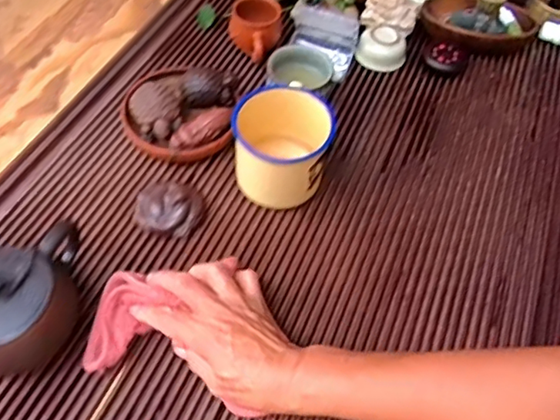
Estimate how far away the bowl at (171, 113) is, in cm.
63.4
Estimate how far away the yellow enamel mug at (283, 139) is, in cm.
59.5
